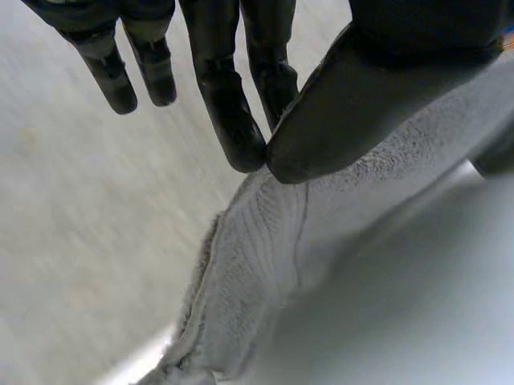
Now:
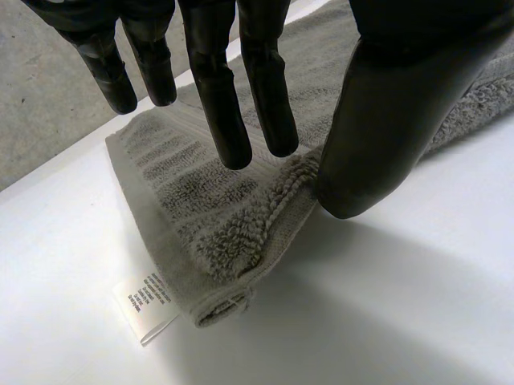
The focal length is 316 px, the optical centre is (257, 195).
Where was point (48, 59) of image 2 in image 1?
[174, 248]
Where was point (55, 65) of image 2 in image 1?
[178, 252]
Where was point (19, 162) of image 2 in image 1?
[135, 345]
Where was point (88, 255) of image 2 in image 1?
out of view
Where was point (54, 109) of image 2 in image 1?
[172, 291]
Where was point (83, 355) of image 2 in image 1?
out of view
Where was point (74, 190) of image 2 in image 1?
out of view
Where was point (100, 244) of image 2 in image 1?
out of view
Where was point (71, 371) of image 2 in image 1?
out of view
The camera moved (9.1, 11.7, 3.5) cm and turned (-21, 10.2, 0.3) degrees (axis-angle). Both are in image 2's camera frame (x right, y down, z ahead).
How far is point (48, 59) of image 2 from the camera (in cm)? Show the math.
Same point in image 1: (174, 248)
Lens distortion: small
Corrected for the turn = (174, 248) rotated by (21, -10.2, -0.3) degrees = (109, 131)
Shift in y = 131 − 59 = 72 px
Pixels from centre = 131 − 195 = -64 px
Depth = (focal length × move down − pixels from centre × move ahead) ÷ shift = (316 × 11.7 − (-64) × 3.5) ÷ 72 = (3697.2 − (-224)) ÷ 72 = 3921.2 ÷ 72 = 54.5 cm
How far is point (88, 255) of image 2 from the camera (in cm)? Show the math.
Same point in image 1: out of view, so can't triangulate
Depth by eye ≈ 19.9 cm
